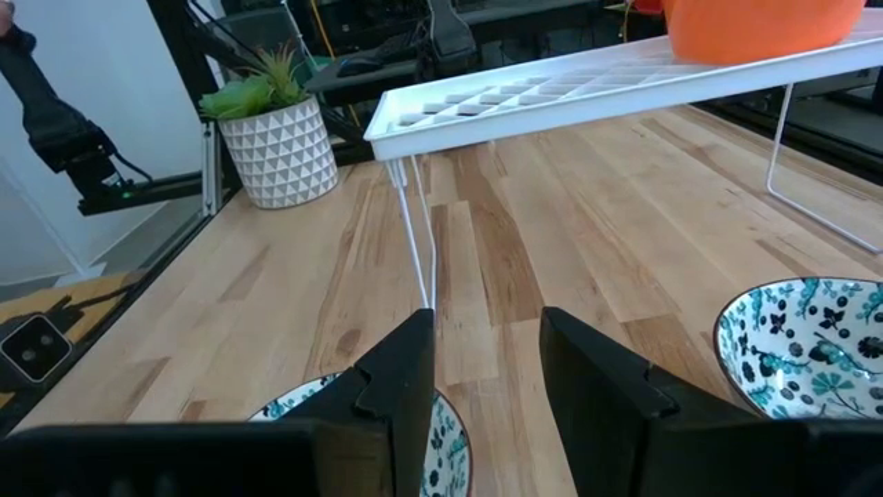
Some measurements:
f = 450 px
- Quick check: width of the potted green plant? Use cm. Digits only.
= 13.0
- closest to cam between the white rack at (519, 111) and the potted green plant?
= white rack
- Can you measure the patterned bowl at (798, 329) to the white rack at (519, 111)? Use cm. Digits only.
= 18.9
